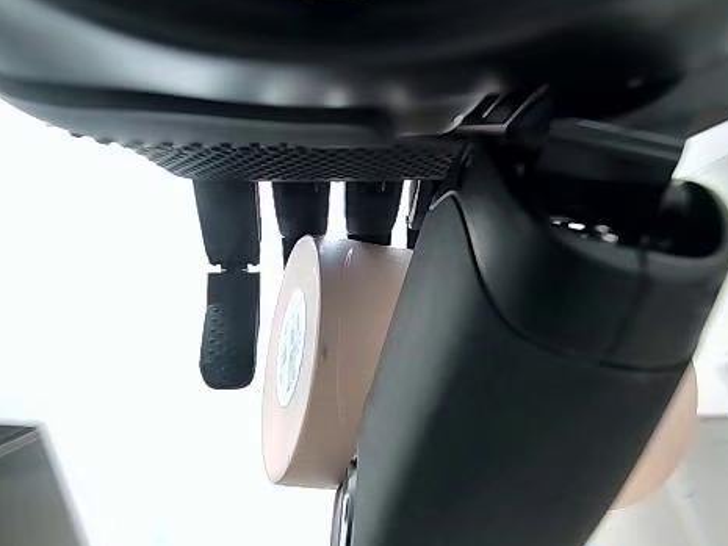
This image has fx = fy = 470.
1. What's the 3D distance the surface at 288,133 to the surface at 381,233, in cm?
9.6
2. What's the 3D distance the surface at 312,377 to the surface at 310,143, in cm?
6.3
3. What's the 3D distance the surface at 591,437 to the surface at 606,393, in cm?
0.8
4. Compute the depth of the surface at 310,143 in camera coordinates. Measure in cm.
6.7
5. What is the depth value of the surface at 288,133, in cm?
6.4
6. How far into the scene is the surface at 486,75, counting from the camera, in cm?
5.3
